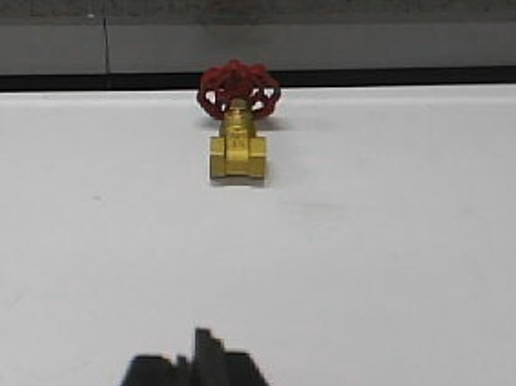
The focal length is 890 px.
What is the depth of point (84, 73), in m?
0.625
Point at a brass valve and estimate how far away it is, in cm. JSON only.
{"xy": [236, 148], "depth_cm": 53.4}
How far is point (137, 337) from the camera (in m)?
0.449
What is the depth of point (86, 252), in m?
0.499
